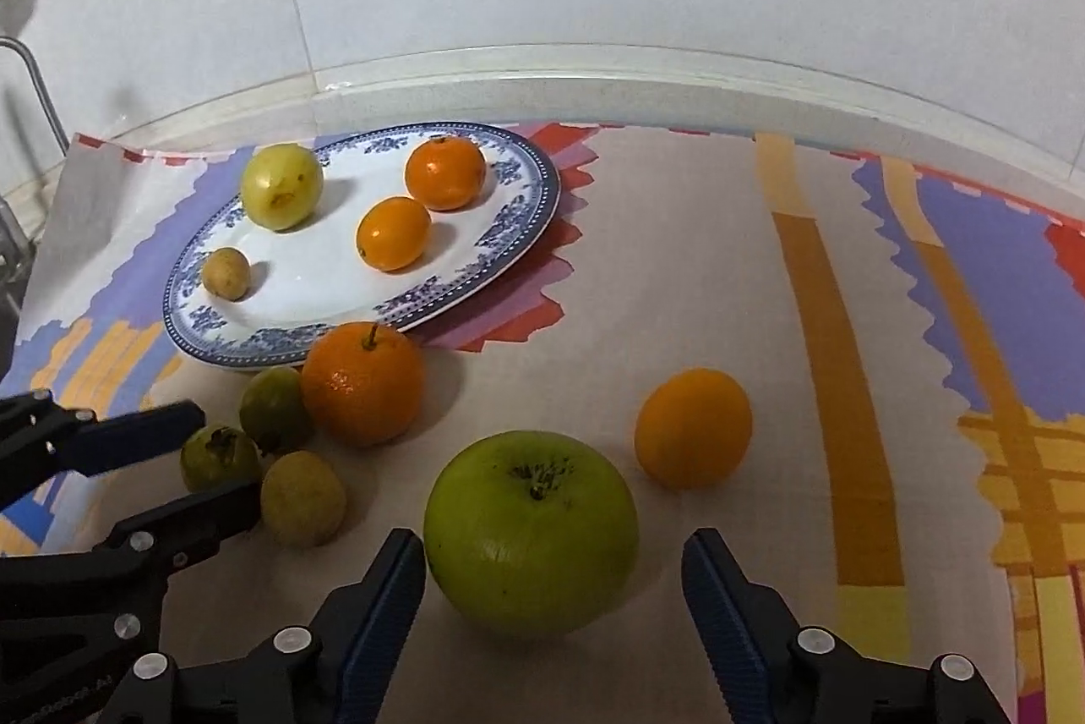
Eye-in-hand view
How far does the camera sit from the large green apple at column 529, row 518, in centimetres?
Approximately 10.2 cm.

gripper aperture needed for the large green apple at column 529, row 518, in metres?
Just about 0.047 m.

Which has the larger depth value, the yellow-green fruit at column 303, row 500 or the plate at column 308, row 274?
The plate is more distant.

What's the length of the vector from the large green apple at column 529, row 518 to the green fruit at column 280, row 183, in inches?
Close to 9.1 in.

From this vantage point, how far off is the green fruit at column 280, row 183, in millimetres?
Around 228 mm.

